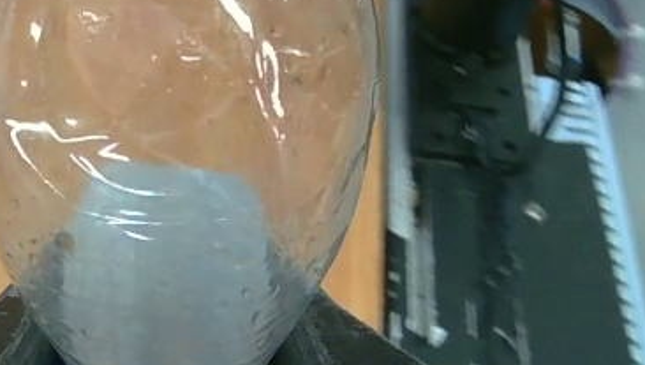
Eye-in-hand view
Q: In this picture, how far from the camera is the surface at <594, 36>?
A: About 0.53 metres
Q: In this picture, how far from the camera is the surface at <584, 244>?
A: About 0.43 metres
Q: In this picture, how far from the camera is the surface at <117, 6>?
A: About 0.08 metres
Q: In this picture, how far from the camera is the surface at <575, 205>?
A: About 0.45 metres
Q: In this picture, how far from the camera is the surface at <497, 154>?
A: About 0.45 metres
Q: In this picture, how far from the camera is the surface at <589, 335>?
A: About 0.40 metres
